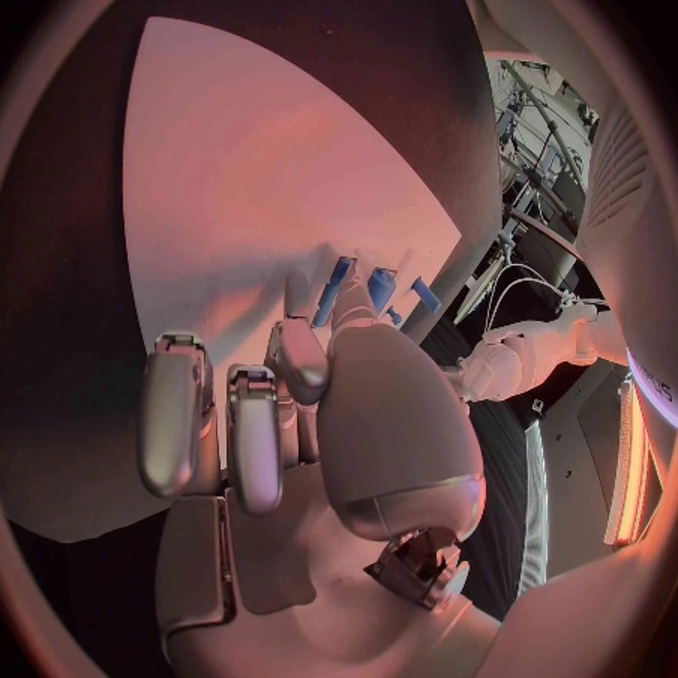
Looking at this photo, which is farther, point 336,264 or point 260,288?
point 336,264

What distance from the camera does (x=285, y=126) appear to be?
6.6 cm

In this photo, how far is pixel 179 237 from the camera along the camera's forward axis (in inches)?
2.55

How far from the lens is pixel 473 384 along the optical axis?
34.2cm

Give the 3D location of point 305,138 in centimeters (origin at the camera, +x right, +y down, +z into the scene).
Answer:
(-1.4, -7.4, 7.5)

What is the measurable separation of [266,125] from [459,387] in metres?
0.446

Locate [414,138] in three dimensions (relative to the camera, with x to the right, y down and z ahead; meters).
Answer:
(0.056, -0.115, 0.113)

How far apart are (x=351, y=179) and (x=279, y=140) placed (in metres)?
0.050

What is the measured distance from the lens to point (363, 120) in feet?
0.280

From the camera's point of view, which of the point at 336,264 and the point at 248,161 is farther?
the point at 336,264

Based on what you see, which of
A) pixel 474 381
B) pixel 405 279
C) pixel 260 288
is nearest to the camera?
pixel 260 288

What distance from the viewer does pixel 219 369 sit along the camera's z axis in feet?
0.425

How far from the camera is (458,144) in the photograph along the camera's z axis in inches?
5.66

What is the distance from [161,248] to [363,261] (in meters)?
0.139

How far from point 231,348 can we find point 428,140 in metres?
0.194

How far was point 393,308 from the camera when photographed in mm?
267

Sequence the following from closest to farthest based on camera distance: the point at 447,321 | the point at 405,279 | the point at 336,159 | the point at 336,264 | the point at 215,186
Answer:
the point at 215,186 < the point at 336,159 < the point at 336,264 < the point at 405,279 < the point at 447,321

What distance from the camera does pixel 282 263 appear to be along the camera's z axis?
0.369 feet

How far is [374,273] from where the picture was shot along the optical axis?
15.1 cm

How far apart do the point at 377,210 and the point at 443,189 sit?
0.346 ft

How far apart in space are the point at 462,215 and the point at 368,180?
22.6 cm

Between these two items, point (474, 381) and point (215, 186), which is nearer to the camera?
point (215, 186)

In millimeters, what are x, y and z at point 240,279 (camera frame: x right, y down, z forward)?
(-53, -26, 100)
